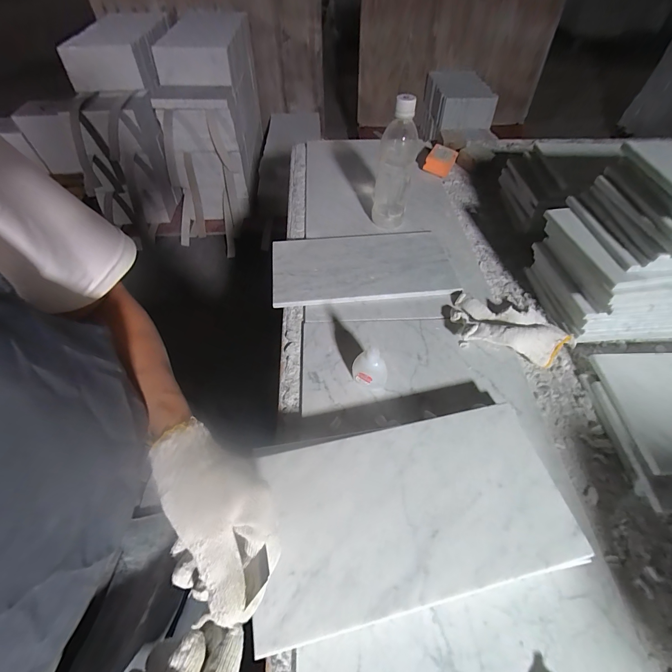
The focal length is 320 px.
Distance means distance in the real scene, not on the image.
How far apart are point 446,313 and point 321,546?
367 millimetres

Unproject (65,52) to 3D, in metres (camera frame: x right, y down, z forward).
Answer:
(-1.308, -1.373, 1.567)

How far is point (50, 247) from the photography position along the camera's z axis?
23.7 centimetres

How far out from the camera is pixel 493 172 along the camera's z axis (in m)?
0.74

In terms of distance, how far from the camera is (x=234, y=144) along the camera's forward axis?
151.3cm

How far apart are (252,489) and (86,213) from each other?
0.26 meters

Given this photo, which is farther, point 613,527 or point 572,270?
point 572,270

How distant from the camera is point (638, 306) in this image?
0.42 meters

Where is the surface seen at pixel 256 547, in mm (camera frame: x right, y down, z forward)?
(-59, 156, 239)

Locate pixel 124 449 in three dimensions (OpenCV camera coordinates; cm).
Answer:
(-14.8, 7.9, 22.6)

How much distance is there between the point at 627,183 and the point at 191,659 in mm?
646

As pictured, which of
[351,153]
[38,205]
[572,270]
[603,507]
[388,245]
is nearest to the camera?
[38,205]

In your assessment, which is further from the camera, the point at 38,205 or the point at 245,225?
the point at 245,225

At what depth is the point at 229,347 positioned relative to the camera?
163.6 centimetres

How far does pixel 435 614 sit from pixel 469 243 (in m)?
0.57

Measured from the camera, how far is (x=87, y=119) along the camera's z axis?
143.9 centimetres

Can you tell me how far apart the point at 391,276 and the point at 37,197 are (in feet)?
1.44

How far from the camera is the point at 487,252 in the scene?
61.4 cm

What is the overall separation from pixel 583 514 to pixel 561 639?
0.12 meters

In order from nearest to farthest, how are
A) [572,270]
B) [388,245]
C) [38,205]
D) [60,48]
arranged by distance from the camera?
[38,205], [572,270], [388,245], [60,48]

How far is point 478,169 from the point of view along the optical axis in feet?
2.57

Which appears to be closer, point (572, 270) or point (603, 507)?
point (603, 507)

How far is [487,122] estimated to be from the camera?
1985 millimetres
